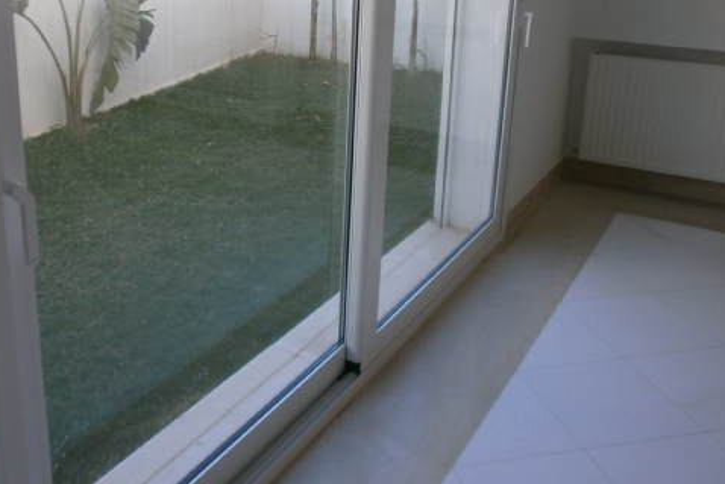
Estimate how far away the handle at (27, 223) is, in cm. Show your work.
Edge pixels: (5, 179), (34, 267)
Real span ~ 14.8 cm
Span in pixels = sqrt((34 - 5)**2 + (267 - 179)**2) = 93 px
Focal length ~ 760 px
Depth = focal length * real span / span in pixels = 760 * 14.8 / 93 = 120.9 cm
